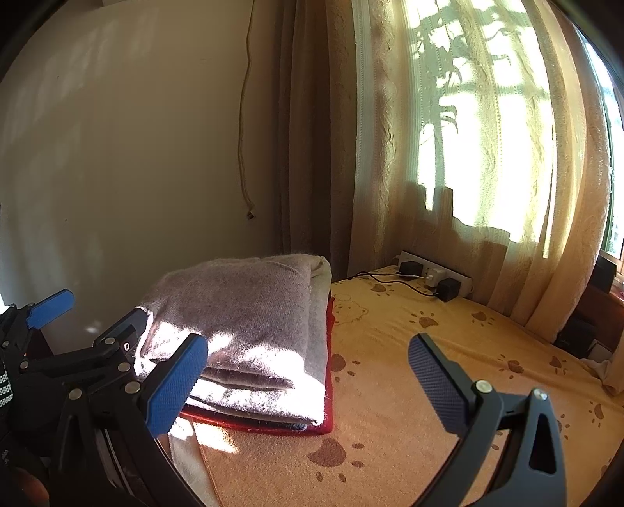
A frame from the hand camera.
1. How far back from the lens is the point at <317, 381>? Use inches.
approx. 8.8 inches
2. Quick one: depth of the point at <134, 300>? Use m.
approx. 0.905 meters
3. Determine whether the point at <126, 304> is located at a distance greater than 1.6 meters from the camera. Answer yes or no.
no
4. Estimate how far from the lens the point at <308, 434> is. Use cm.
approx. 22.7 centimeters
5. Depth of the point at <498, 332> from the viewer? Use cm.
approx. 37.7 centimeters
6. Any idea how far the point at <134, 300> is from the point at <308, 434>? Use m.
approx. 1.061 meters
